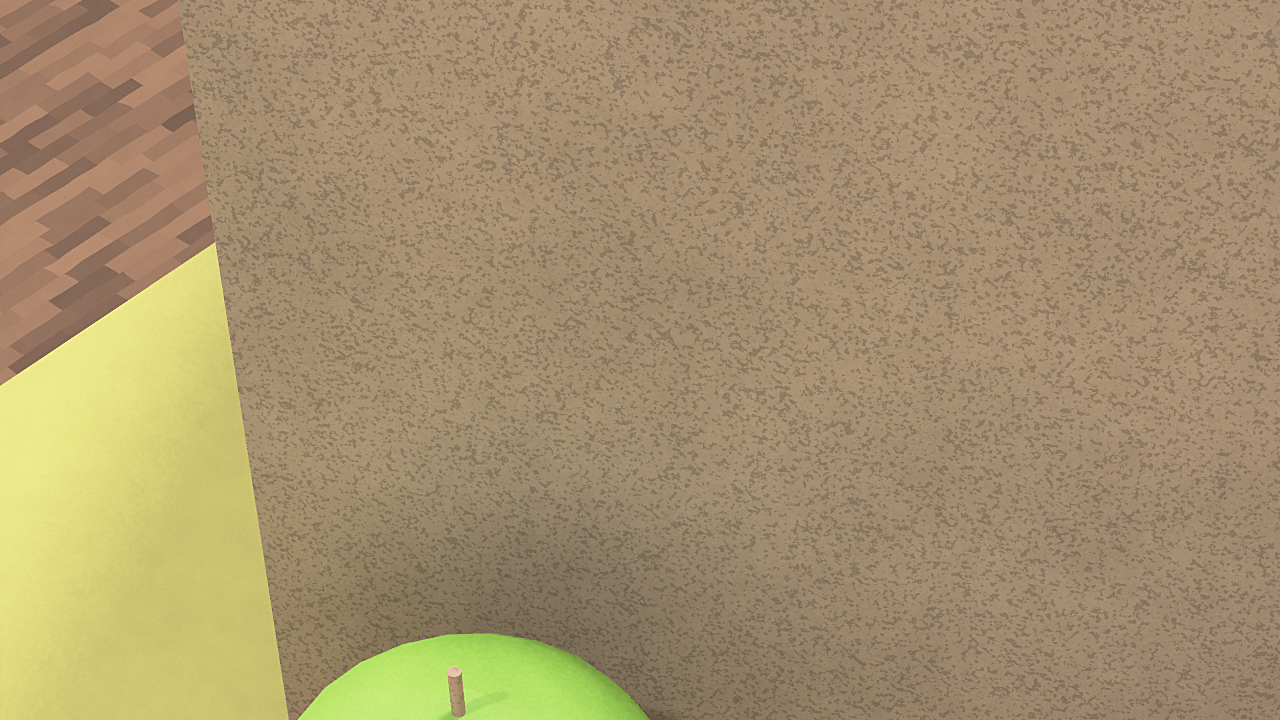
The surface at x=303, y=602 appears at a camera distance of 64.9 cm.
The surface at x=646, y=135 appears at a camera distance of 55.2 cm.
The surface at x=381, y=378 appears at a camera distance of 60.4 cm.
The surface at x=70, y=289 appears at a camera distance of 178.4 cm.
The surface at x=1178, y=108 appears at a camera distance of 52.3 cm.
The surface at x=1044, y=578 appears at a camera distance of 59.7 cm.
